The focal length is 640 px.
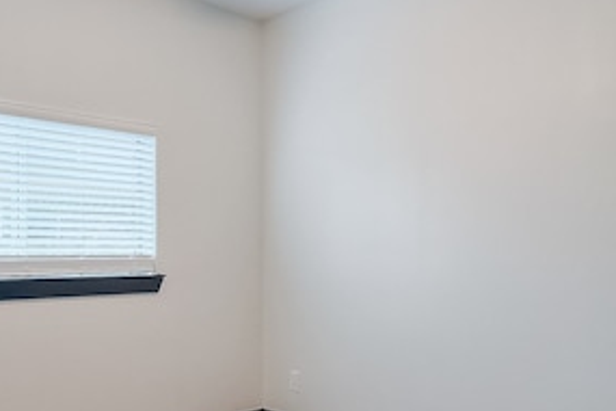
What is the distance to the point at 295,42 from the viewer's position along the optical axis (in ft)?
13.3

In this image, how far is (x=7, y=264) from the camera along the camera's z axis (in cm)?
292

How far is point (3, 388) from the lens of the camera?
2.85 metres

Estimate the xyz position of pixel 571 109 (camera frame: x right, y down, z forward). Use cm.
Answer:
(112, -40, 288)

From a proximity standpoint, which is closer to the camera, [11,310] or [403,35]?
[11,310]

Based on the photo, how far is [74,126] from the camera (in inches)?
128

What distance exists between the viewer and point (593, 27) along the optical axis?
2846 mm

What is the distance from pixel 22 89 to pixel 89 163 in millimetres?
479

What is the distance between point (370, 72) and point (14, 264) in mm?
2114

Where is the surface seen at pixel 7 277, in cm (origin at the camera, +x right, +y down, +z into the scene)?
(-141, 34, 291)

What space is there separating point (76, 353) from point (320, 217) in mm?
1575

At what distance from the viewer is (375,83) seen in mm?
3620

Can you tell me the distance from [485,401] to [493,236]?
783 millimetres

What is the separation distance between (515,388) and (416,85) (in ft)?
5.20

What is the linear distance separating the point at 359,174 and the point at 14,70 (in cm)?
184

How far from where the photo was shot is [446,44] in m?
3.33

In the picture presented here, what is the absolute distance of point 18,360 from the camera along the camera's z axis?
2.92 meters

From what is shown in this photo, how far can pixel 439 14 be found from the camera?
3365mm

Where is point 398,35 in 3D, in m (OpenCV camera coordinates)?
(0.47, -0.88, 3.53)

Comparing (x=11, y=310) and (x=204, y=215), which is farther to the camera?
(x=204, y=215)

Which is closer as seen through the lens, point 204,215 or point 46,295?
point 46,295
